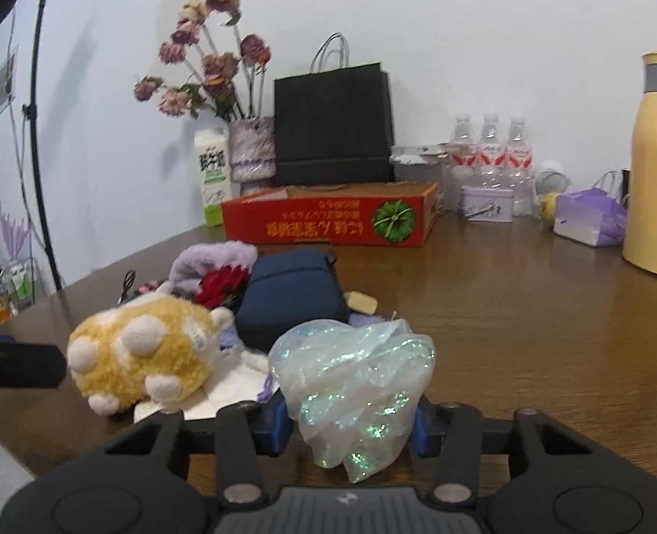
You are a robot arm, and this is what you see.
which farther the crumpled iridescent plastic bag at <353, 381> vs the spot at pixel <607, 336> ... The spot at pixel <607, 336>
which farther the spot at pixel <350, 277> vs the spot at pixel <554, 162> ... The spot at pixel <554, 162>
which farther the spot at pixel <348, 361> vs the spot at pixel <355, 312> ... The spot at pixel <355, 312>
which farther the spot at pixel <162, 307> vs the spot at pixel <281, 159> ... The spot at pixel <281, 159>
